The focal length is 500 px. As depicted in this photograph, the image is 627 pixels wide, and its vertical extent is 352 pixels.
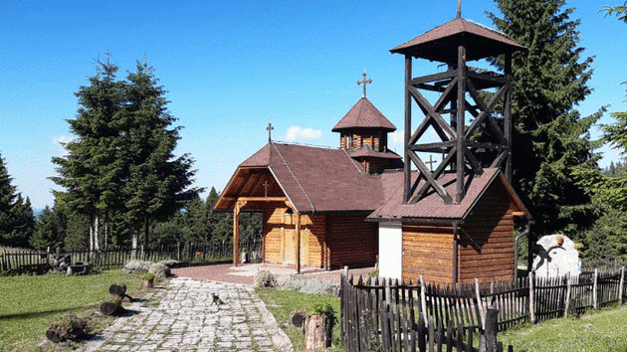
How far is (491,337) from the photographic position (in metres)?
5.04

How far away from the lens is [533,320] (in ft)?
43.5

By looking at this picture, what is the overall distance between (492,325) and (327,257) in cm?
1812

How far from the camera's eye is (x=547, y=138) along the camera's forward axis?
75.8ft

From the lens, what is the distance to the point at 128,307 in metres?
14.2

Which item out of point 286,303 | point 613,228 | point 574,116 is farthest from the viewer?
point 613,228

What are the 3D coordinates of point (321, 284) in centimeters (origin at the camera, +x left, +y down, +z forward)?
(-29, 375, 1730)

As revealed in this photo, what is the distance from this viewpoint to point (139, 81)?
33312 mm

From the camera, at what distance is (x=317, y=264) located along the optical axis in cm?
2328

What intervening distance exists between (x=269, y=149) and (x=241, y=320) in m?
11.9

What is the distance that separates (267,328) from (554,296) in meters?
8.21

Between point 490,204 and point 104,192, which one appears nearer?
point 490,204

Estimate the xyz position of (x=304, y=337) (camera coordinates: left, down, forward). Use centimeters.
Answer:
(21, 353, 1097)

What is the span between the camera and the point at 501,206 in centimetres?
1777

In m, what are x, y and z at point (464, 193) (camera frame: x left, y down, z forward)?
(-5.12, 0.59, 17.05)

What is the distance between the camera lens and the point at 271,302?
1538 cm

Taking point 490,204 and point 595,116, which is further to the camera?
point 595,116

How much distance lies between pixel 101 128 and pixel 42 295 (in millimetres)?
16695

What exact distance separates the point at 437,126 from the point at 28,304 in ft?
49.0

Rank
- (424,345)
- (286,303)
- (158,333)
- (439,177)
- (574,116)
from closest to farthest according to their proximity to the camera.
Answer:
(424,345) → (158,333) → (286,303) → (439,177) → (574,116)

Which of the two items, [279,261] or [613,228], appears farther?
[613,228]

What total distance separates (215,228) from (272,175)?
1563 inches

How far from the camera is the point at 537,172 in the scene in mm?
22203
